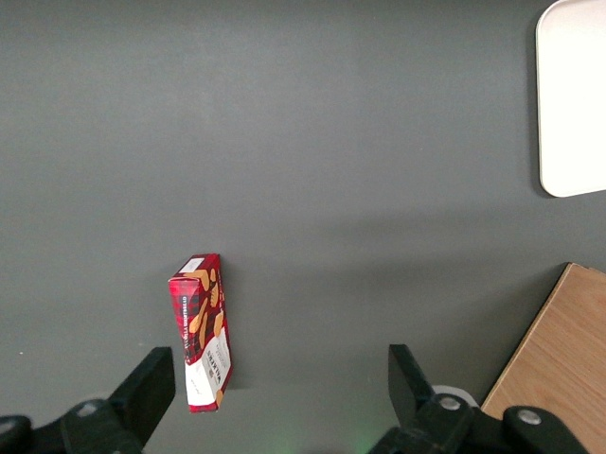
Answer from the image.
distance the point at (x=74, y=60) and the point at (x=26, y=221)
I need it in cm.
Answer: 25.5 cm
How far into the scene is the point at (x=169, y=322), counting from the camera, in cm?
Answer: 60.8 cm
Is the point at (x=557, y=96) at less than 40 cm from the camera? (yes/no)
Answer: no
